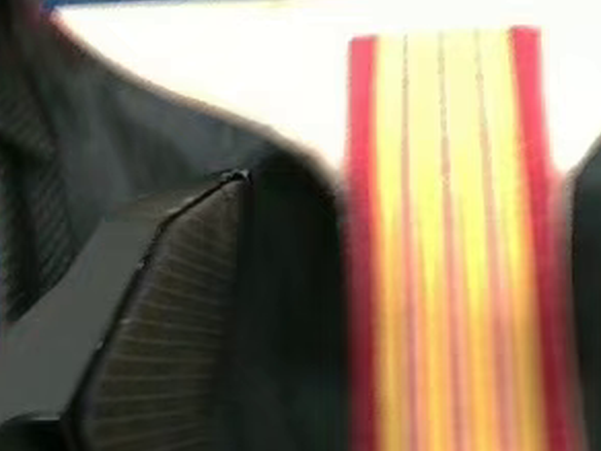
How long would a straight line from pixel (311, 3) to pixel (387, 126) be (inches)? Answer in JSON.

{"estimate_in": 0.9}

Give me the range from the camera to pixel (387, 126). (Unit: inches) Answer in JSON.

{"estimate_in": 4.2}

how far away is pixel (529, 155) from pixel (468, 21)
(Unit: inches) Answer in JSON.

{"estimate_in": 0.8}

